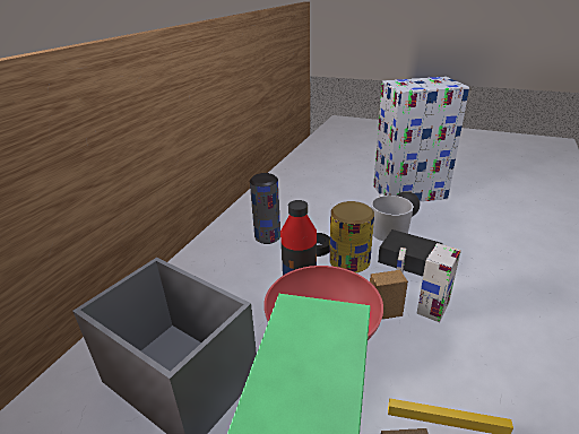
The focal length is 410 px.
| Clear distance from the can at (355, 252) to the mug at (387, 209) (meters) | 0.056 |
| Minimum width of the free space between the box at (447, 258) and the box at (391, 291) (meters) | 0.023 |
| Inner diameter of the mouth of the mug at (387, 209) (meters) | 0.075 |
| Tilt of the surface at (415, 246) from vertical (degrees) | 90 |
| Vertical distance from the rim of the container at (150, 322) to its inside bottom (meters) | 0.123 |
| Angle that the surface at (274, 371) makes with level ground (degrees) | 0 |
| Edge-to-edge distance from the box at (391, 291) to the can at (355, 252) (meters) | 0.084 |
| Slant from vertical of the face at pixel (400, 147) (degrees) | 0 |
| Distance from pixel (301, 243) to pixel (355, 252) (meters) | 0.122 |
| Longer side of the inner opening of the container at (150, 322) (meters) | 0.156 |
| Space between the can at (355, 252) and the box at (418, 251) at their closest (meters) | 0.014 |
